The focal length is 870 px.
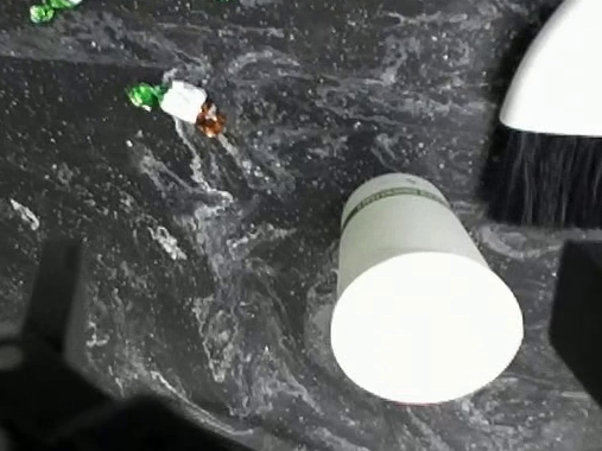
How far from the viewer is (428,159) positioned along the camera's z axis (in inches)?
20.22

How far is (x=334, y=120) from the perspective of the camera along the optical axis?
499 mm

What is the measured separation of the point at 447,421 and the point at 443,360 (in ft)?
0.603

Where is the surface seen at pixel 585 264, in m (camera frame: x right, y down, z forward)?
(0.048, 0.006, 0.161)

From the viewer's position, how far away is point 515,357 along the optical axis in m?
0.583

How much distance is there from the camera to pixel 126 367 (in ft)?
1.872

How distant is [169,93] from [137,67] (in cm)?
2.3

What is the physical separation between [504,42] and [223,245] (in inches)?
7.69

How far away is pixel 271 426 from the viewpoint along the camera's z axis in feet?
1.965

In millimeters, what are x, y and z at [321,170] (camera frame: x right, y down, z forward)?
(11, -32, 513)

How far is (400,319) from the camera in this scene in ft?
1.395

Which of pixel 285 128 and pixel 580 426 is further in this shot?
pixel 580 426

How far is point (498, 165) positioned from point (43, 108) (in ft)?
0.855

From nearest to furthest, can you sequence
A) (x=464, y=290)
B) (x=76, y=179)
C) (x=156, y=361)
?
(x=464, y=290)
(x=76, y=179)
(x=156, y=361)

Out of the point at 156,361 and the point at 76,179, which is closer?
the point at 76,179

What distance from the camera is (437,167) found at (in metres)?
0.517

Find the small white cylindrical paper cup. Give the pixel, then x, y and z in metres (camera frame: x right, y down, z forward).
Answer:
(420, 290), at (0.054, 0.029, 0.421)

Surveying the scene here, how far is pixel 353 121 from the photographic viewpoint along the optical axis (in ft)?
1.638
